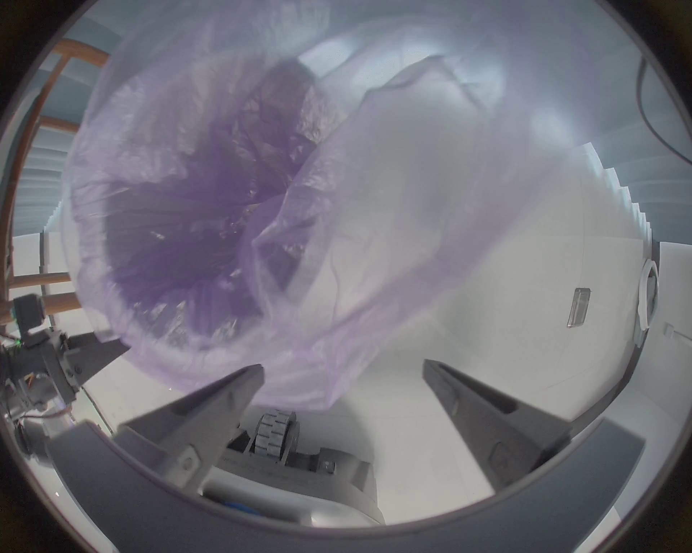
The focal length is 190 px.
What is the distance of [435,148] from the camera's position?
0.277 metres

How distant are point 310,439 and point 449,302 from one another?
43.6 cm

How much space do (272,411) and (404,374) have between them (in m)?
0.302

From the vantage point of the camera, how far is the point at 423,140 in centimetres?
28.1

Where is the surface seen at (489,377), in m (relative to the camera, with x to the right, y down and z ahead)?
(0.333, 0.232, 0.332)

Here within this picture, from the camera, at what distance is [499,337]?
312 mm

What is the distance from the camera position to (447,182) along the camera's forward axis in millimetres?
289

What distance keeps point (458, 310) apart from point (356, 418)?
0.983 feet

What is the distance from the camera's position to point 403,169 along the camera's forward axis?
11.91 inches

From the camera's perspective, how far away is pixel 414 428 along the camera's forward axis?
35.0 centimetres

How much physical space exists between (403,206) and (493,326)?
11.78 inches

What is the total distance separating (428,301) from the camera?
31.5cm

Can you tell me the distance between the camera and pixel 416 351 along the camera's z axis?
0.308 m

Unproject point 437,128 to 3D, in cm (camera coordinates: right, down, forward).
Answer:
(17.6, -28.4, 27.6)

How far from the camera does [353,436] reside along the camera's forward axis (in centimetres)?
35.0

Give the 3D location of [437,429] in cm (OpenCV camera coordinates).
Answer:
(23.0, 38.1, 35.6)

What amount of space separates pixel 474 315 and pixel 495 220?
194 mm

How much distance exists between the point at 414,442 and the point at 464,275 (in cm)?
43.1
